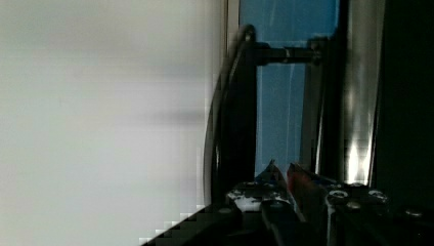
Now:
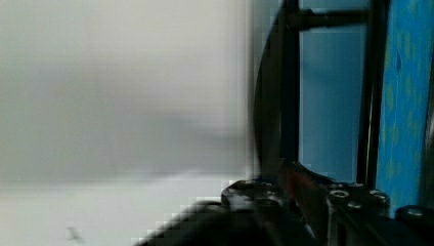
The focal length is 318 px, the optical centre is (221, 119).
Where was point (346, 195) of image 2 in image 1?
on the gripper
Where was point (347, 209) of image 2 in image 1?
on the gripper
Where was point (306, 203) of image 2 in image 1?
on the gripper
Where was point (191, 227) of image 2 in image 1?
on the gripper
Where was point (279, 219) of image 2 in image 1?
on the gripper
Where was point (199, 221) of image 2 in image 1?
on the gripper
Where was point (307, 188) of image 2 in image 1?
on the gripper
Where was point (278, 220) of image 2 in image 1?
on the gripper
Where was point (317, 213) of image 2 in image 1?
on the gripper
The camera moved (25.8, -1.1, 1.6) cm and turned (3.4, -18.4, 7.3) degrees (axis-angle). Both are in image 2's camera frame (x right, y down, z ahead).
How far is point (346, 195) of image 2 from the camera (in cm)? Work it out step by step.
Same point in image 1: it moves with the camera, so can't triangulate
Depth by eye ~ 12.3 cm
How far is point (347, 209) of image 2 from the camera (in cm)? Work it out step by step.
Same point in image 1: it moves with the camera, so can't triangulate
Depth by eye ~ 11.2 cm
